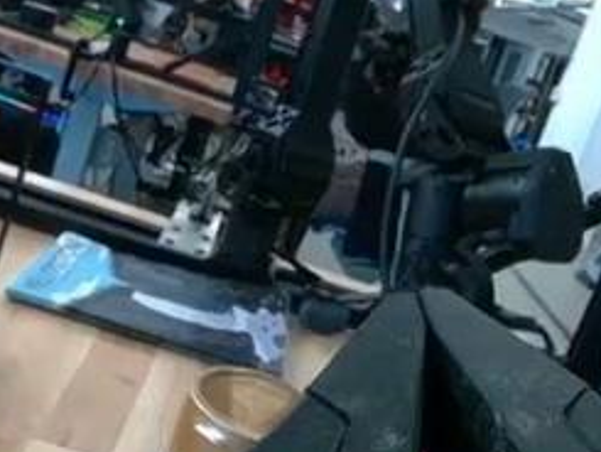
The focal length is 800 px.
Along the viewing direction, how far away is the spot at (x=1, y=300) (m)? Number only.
0.605
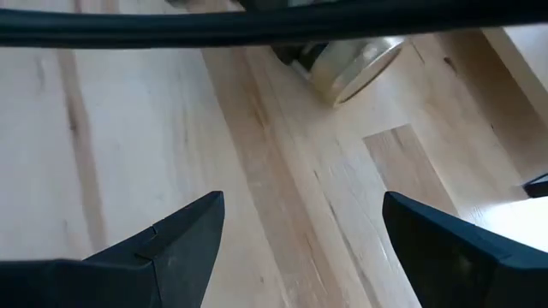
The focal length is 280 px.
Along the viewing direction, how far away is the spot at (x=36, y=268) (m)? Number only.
0.034
